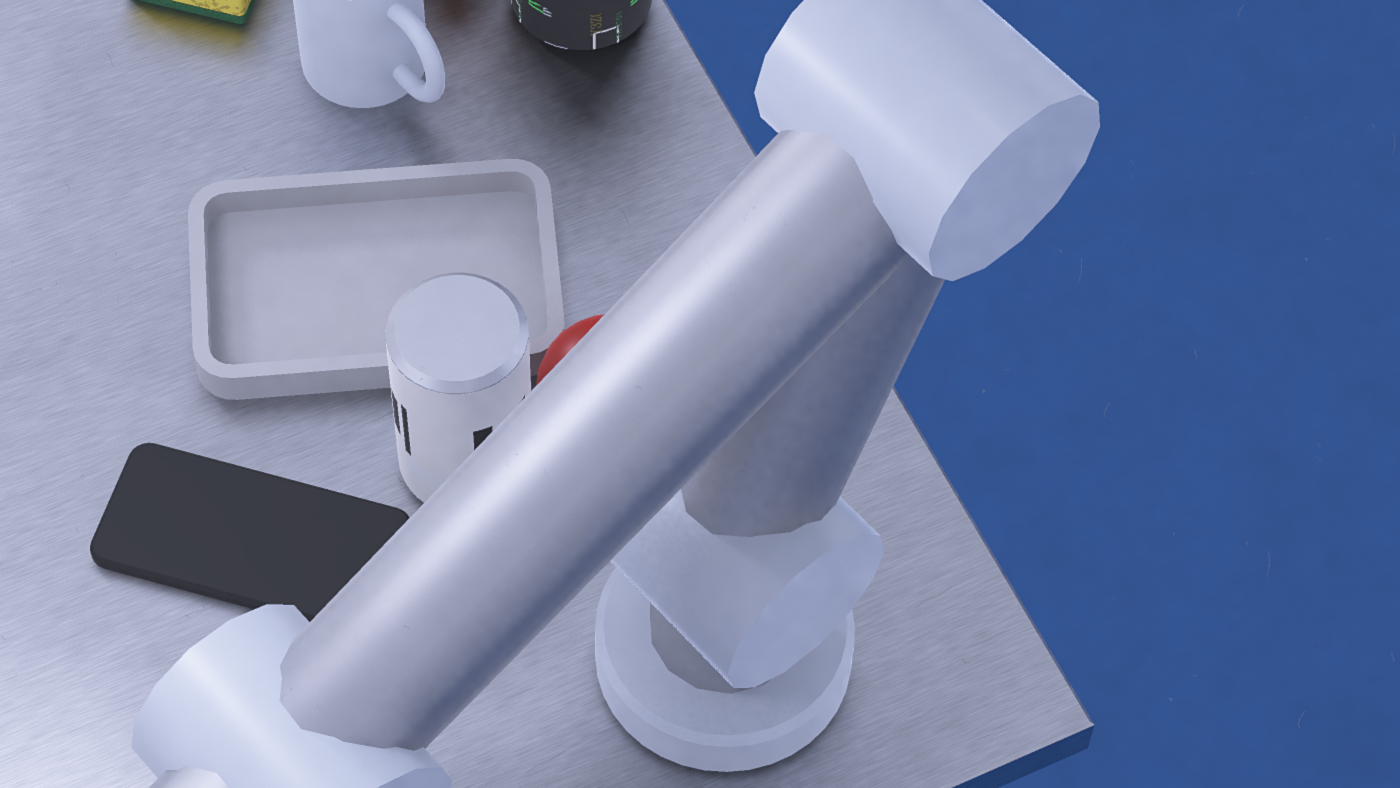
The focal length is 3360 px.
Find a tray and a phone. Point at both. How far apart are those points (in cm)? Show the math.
Tray: pixel (347, 262), depth ≈ 170.6 cm
Phone: pixel (236, 531), depth ≈ 161.8 cm
Offset in the image plane ≈ 14.0 cm
Depth offset = 170.6 - 161.8 = 8.8 cm
Distance = √(offset in the image plane² + depth offset²) = √(14.0² + 8.8²) = 16.5 cm
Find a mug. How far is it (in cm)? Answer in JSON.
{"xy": [368, 51], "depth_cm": 171.9}
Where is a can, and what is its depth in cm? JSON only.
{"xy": [453, 372], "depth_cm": 153.4}
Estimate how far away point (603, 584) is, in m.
1.617
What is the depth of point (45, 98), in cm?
175.8
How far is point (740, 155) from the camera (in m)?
1.749
